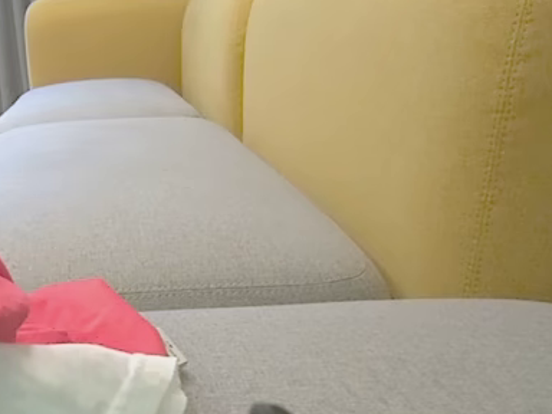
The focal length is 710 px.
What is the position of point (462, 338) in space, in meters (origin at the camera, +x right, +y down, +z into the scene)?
(0.111, 0.081, 0.464)

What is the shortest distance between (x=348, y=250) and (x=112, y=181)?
34.3 cm

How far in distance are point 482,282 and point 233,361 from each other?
13.71 inches

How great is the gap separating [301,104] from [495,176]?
561 millimetres

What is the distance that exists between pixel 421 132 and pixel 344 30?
296 millimetres

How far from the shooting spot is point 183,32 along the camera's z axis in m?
2.792

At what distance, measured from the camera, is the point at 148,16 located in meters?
2.802

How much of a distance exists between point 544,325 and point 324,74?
0.629 meters

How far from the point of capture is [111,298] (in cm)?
39.1

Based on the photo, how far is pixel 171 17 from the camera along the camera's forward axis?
2.812m

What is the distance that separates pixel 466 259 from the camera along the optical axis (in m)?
0.691

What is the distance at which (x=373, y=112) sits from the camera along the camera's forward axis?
87.1 cm

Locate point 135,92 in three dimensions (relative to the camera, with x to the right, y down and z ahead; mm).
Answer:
(-420, -343, 2215)

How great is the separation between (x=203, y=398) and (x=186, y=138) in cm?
98.5

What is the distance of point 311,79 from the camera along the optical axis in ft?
3.709

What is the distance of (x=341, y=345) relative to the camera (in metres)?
0.438

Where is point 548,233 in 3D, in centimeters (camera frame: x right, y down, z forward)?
(22.1, 2.7, 67.0)

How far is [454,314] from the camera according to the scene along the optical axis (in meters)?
0.516
